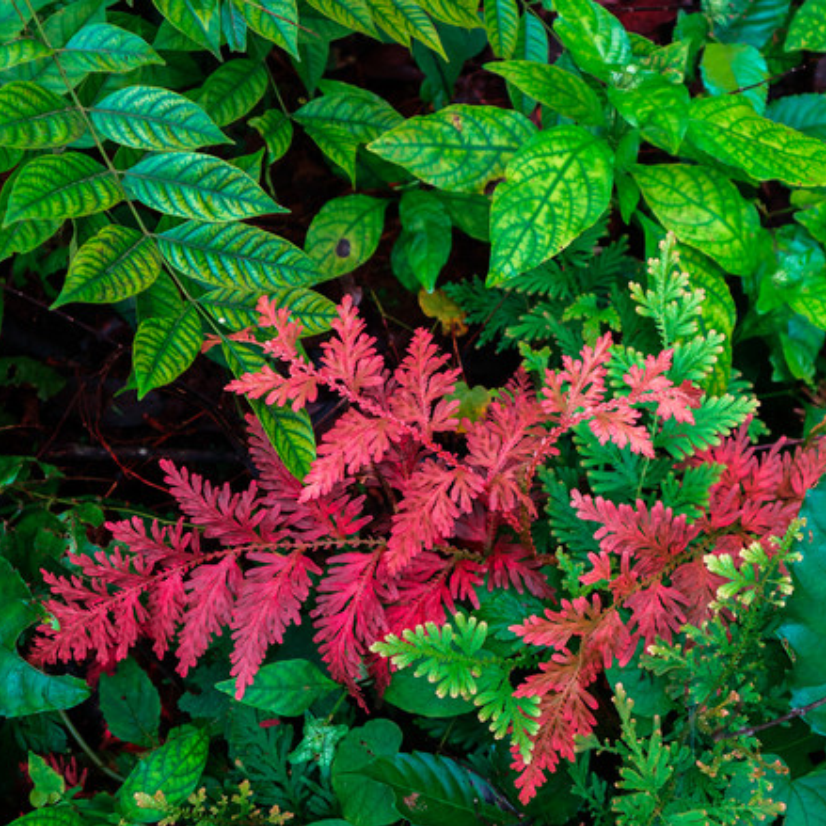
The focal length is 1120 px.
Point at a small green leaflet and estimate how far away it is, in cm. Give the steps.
Position in the image: (456, 145)
Endpoints: (371, 151), (535, 132)
Size in pixels = √((535 - 371)² + (151 - 132)²) = 165 px
Real size ≈ 7.6 cm
Distance = focal length · real size / size in pixels = 1120 · 7.6 / 165 = 51.6 cm
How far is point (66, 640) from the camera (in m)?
0.455
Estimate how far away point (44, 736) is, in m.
0.543
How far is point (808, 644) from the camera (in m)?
0.434
